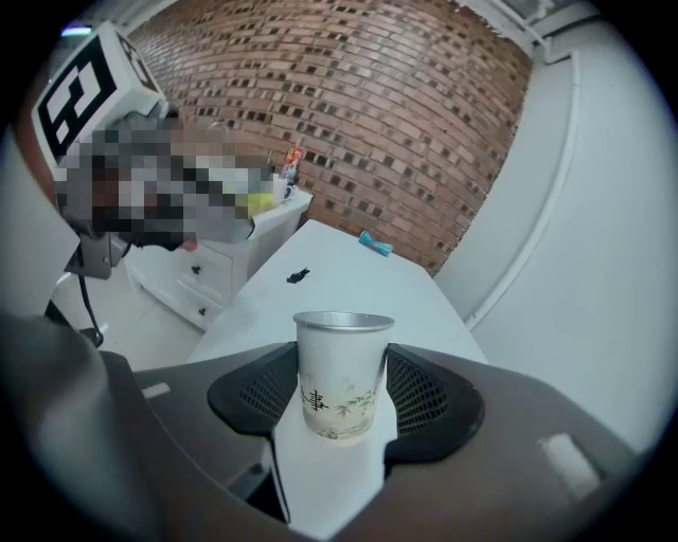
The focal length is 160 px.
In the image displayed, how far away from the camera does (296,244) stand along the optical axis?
0.43m

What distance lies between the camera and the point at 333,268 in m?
0.40

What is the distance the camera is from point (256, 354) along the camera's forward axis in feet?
0.24

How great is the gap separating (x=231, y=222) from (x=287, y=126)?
2.694 feet

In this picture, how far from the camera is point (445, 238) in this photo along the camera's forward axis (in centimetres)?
80.5

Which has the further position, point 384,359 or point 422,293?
point 422,293

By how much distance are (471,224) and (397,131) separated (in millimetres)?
632

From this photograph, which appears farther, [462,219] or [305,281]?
[462,219]

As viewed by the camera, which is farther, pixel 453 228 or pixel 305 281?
pixel 453 228

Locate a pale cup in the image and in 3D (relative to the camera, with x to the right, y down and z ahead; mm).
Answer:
(339,372), at (-1, 57, 77)

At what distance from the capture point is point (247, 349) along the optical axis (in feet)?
0.53

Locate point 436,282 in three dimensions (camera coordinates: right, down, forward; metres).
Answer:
(0.585, 0.097, 0.880)

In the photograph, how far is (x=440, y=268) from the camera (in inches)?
35.24

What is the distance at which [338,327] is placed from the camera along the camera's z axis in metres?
0.08

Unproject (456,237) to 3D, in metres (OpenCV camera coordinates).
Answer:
(0.664, -0.164, 0.794)

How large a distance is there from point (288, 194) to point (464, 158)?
2.914 feet

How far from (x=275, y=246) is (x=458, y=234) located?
948 millimetres

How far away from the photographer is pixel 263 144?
642 mm
